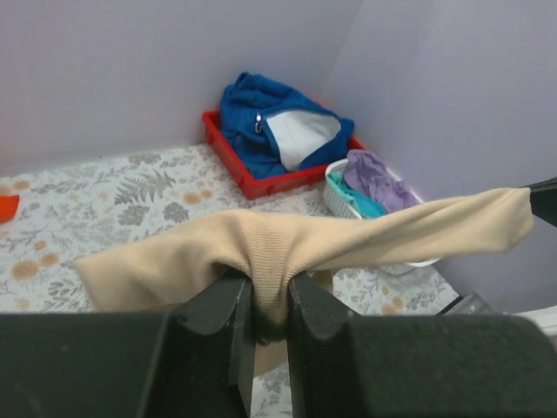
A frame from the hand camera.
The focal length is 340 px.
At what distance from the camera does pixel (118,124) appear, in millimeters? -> The camera is 807 millimeters from pixel (118,124).
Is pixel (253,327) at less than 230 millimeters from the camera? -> Yes
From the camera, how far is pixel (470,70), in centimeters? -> Pixel (470,70) sits about 77.4 centimeters away.
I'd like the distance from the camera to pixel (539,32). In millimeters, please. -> Maybe 665 millimeters.
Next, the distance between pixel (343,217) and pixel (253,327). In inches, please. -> 31.2 inches
